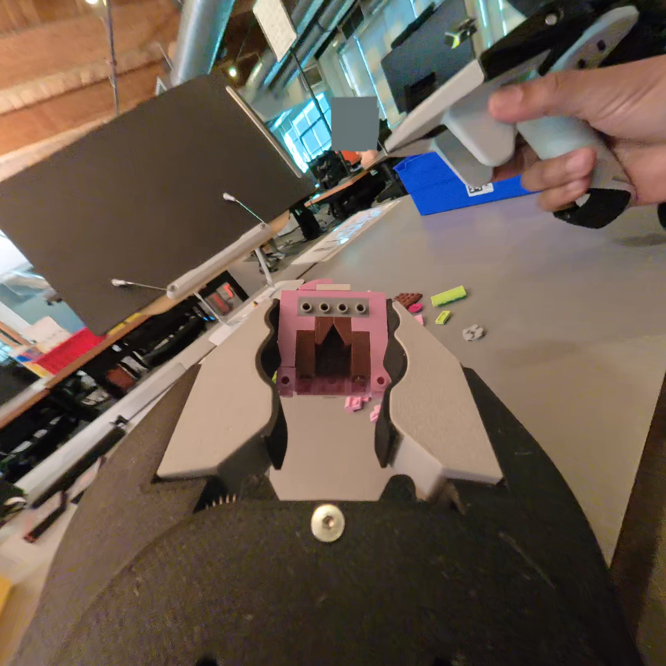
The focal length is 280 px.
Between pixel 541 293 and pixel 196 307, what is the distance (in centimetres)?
442.4

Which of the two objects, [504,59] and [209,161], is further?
[209,161]

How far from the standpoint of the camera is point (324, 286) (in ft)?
0.449

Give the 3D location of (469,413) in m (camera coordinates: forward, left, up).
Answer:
(0.076, -0.037, -0.022)

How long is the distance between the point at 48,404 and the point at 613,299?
2.223 metres

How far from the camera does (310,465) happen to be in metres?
0.215

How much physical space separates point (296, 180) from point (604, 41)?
460 mm

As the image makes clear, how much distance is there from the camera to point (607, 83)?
0.150 m

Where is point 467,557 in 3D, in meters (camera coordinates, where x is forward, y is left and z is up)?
(0.046, -0.022, -0.037)

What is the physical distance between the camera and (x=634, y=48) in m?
0.175

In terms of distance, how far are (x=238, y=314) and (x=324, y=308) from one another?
597 millimetres

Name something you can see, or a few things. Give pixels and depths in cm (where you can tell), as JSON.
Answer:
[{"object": "dark panel", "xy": [144, 194], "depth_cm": 47.8}, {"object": "grey tabletop", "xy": [504, 288], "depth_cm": 25.8}, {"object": "brown plate", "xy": [407, 298]}, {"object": "blue bin", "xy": [443, 184], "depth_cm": 46.0}]

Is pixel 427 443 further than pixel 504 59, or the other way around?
pixel 504 59

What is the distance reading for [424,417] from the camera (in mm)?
75

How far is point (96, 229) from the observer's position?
0.457m

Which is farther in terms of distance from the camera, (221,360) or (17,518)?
(17,518)

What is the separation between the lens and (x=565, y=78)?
15.4 centimetres

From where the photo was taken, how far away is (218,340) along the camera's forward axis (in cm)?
59.3
